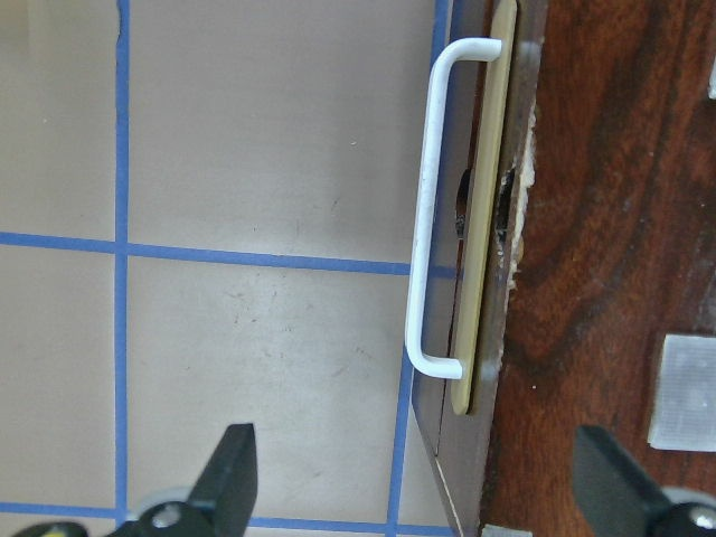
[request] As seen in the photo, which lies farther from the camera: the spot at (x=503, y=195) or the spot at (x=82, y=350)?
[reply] spot at (x=82, y=350)
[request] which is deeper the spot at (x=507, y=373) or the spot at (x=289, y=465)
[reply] spot at (x=289, y=465)
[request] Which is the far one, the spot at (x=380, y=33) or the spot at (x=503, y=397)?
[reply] spot at (x=380, y=33)
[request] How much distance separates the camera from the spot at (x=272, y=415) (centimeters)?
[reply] 45.4
